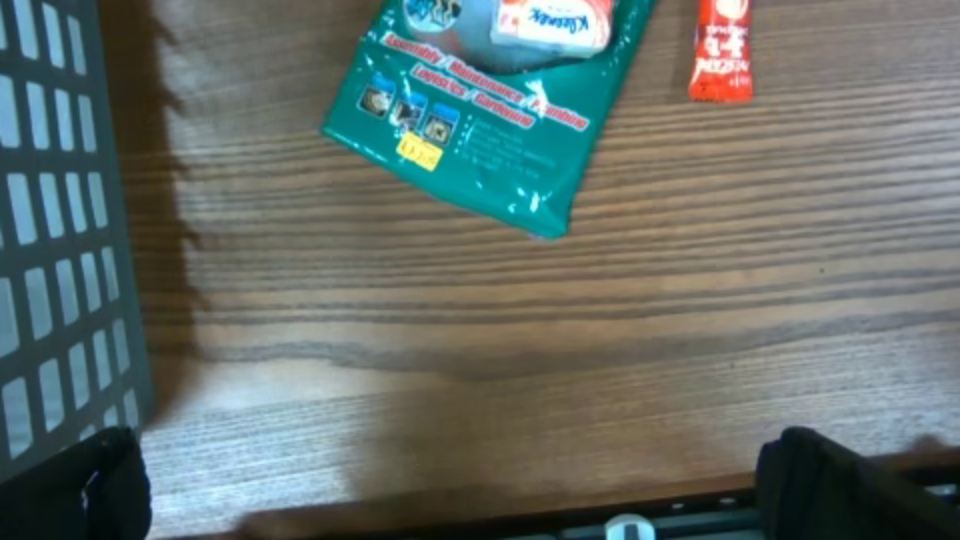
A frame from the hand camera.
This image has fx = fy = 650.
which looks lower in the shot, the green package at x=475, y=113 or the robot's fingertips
the robot's fingertips
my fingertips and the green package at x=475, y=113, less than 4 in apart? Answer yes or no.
no
